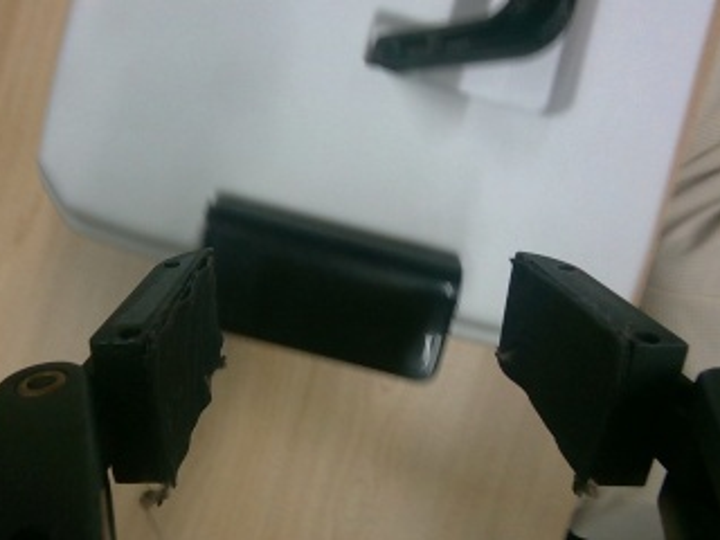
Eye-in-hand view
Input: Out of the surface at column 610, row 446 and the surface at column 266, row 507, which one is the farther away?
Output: I'd go with the surface at column 266, row 507.
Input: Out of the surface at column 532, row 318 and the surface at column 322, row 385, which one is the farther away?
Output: I'd go with the surface at column 322, row 385.
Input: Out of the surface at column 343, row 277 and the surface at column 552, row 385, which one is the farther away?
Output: I'd go with the surface at column 343, row 277.
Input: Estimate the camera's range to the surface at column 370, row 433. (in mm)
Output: Somewhere near 280 mm.
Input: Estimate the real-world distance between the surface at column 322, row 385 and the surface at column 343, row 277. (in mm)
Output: Estimated: 160 mm.
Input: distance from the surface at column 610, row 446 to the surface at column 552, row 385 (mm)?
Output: That's roughly 15 mm.
